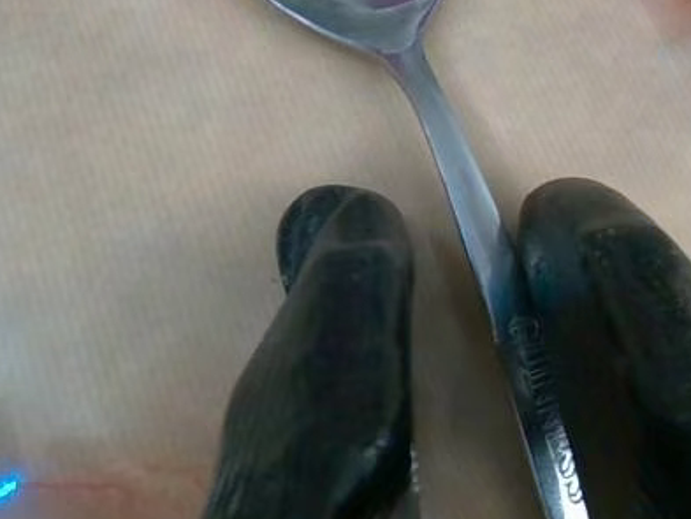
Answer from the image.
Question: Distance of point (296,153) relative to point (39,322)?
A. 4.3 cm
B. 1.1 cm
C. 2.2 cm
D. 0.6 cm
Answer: A

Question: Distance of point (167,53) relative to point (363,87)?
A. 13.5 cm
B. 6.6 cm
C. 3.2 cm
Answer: C

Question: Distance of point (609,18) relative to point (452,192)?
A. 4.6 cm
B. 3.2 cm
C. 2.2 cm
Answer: A

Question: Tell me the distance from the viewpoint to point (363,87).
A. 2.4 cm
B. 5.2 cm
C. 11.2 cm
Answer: C

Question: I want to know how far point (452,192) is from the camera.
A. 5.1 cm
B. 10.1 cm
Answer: B

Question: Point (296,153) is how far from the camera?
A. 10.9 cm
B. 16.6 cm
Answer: A

